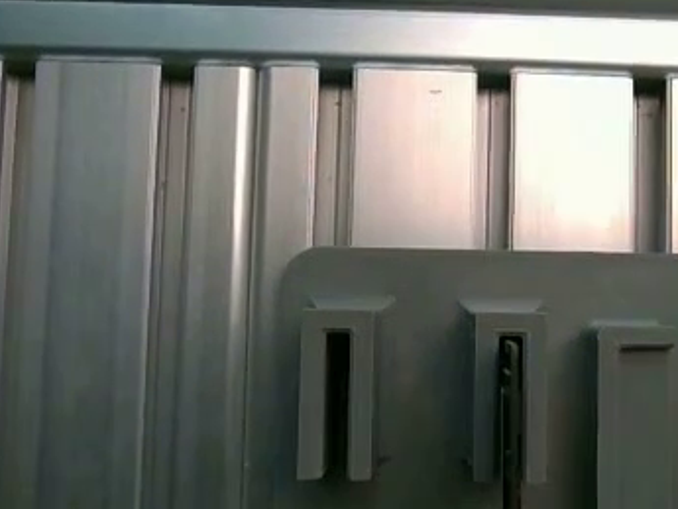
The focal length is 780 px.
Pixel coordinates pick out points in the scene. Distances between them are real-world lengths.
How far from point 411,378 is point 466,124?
6.4 centimetres

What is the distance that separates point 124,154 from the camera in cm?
19.9

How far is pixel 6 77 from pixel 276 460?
11.6 cm

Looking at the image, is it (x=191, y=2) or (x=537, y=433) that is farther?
(x=191, y=2)

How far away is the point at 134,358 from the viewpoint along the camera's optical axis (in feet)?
0.641

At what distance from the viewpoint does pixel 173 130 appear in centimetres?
19.9

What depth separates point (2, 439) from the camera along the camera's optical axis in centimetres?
19.7

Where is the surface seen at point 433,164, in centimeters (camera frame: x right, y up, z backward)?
(2.3, 2.2, -19.2)

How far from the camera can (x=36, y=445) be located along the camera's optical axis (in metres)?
0.196

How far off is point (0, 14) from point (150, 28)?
3.7 centimetres

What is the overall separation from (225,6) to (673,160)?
0.388ft

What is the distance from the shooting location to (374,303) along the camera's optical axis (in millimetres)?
182

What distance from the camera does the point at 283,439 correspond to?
0.610ft

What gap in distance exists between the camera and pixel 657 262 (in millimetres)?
178

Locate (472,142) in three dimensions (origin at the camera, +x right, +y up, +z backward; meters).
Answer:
(0.033, 0.028, -0.191)

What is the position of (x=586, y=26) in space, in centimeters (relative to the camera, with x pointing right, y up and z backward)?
(6.2, 5.8, -19.0)

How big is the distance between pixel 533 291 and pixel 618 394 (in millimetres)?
30

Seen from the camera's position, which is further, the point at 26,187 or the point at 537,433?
the point at 26,187

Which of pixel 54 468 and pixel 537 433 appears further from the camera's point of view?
pixel 54 468

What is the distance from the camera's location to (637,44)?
7.44 inches

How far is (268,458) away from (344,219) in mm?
61
